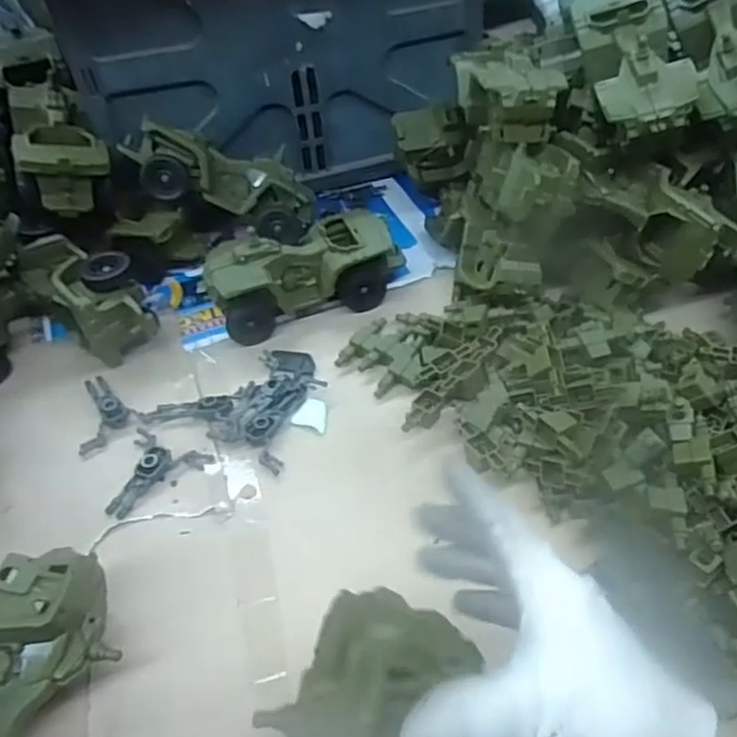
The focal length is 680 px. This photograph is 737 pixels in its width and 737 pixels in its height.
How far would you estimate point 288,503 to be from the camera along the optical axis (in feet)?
1.721

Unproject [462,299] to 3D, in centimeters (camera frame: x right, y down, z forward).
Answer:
(9.4, -6.8, 66.6)

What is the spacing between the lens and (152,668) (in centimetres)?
44.3

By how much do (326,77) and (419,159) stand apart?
13.4 cm

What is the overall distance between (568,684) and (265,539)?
0.971ft

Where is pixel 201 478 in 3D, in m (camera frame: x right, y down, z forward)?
(-0.131, 0.088, 0.550)

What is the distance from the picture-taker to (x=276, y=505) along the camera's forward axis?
524mm

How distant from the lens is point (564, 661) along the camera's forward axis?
0.830 feet

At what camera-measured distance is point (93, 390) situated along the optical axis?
613 mm

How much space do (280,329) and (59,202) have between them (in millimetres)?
223

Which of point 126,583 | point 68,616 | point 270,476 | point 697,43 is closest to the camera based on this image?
point 68,616

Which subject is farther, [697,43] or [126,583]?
[697,43]

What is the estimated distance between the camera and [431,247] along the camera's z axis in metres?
0.743

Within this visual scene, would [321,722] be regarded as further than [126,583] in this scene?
No

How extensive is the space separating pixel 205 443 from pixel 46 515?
126 mm

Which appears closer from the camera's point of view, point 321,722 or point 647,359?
point 321,722

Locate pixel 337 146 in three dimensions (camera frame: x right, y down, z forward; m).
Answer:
(-0.034, -0.260, 0.811)

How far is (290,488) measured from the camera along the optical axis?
1.753ft

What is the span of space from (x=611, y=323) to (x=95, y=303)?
447 mm

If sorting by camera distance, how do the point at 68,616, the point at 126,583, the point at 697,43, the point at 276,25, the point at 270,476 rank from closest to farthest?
the point at 68,616, the point at 126,583, the point at 270,476, the point at 697,43, the point at 276,25

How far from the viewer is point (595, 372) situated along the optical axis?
0.534 meters

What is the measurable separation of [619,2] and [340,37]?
277mm

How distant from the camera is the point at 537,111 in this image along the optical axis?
1.851 feet
